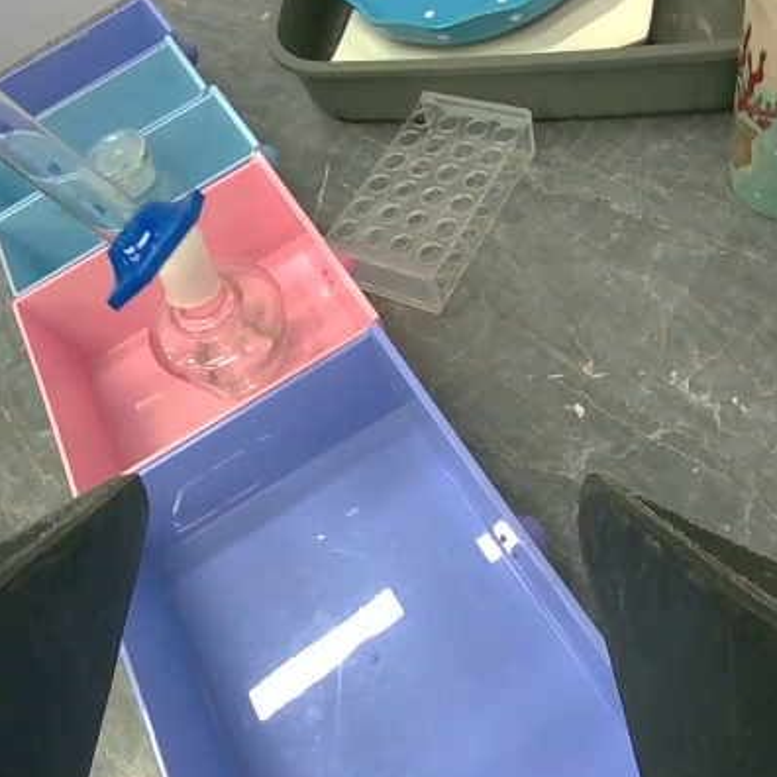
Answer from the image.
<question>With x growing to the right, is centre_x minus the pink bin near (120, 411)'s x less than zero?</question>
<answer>No.</answer>
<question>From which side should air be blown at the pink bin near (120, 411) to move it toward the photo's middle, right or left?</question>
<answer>Left.</answer>
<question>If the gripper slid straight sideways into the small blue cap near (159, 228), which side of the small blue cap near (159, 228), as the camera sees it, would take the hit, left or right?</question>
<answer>Right.</answer>
